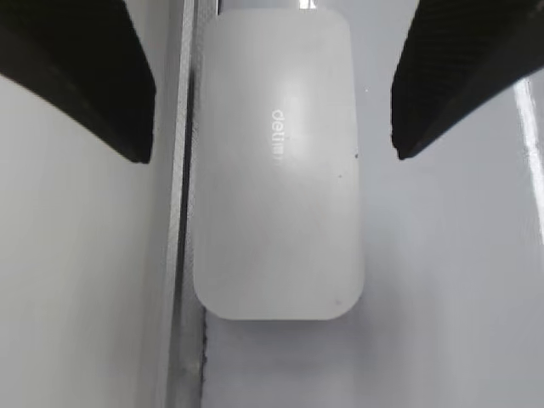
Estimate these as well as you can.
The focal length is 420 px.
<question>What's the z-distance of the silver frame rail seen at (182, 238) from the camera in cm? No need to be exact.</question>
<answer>roughly 19 centimetres</answer>
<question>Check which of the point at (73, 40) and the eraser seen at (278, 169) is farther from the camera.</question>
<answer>the eraser seen at (278, 169)</answer>
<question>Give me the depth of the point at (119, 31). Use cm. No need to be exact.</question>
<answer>roughly 10 centimetres</answer>
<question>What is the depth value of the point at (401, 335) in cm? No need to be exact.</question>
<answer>roughly 18 centimetres</answer>
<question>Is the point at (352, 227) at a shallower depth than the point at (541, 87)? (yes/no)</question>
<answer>yes</answer>
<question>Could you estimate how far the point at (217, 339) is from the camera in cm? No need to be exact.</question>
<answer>roughly 17 centimetres</answer>
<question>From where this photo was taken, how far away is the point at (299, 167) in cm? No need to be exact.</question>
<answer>roughly 16 centimetres</answer>
